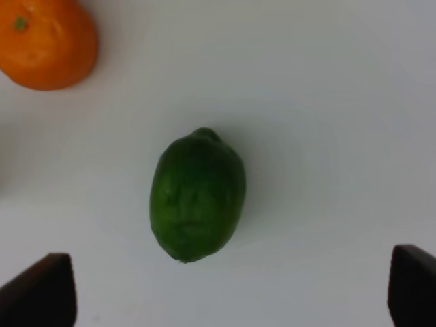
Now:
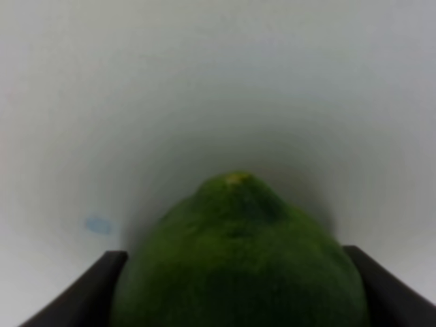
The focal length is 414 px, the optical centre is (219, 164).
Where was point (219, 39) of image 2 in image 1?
[213, 89]
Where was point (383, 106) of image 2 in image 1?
[275, 119]
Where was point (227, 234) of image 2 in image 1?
[199, 137]
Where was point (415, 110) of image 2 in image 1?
[289, 122]
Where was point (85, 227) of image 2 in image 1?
[152, 159]
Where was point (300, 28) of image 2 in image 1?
[242, 87]
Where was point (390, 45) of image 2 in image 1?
[277, 96]
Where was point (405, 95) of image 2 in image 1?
[284, 115]
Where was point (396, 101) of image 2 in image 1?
[280, 118]
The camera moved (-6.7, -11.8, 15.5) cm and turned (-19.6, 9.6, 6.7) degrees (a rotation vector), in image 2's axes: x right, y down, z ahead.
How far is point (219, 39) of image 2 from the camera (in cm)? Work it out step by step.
In image 1: (213, 89)
Lens distortion: small
With the camera's turn undone = (213, 89) rotated by (19.6, -9.6, -6.7) degrees = (117, -71)
Shift in y = -71 − 39 = -110 px
Pixels from centre = -71 − 164 = -235 px
Depth = (focal length × move down − pixels from centre × move ahead) ÷ shift = (414 × (-11.8) − (-235) × 15.5) ÷ (-110) = (-4885.2 − (-3642.5)) ÷ (-110) = -1242.7 ÷ (-110) = 11.3 cm
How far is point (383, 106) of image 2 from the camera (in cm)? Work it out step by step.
In image 1: (275, 119)
Lens distortion: small
With the camera's turn undone = (275, 119) rotated by (19.6, -9.6, -6.7) degrees = (192, -38)
Shift in x = 192 − 383 = -191 px
Pixels from centre = 192 − 219 = -27 px
Depth = (focal length × move right − pixels from centre × move ahead) ÷ shift = (414 × (-6.7) − (-27) × 15.5) ÷ (-191) = (-2773.8 − (-418.5)) ÷ (-191) = -2355.3 ÷ (-191) = 12.3 cm
